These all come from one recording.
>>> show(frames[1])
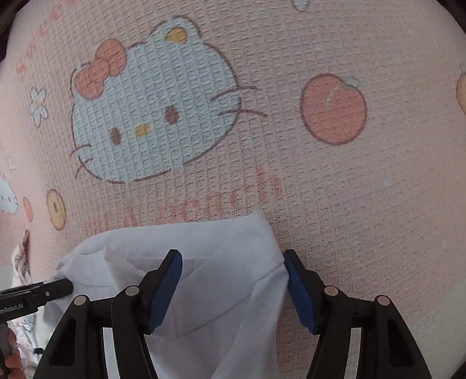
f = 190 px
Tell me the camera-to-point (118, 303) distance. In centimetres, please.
5.9 cm
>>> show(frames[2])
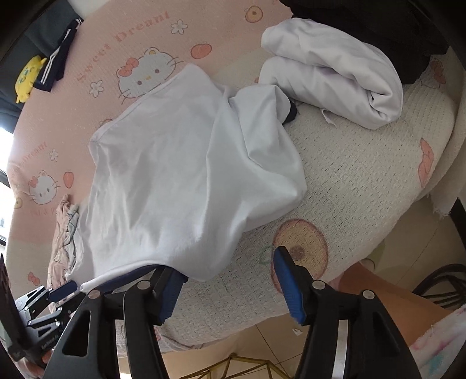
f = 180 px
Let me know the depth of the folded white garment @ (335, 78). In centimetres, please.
12.7 cm
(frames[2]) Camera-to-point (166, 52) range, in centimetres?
37.0 cm
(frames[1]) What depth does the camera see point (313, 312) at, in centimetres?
6.3 cm
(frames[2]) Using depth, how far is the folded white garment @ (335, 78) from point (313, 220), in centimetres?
14.3 cm
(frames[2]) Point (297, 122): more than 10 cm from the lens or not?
yes
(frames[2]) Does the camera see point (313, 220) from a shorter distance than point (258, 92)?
yes
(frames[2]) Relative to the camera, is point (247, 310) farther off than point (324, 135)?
no
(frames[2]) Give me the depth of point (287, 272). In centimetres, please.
8.8 cm
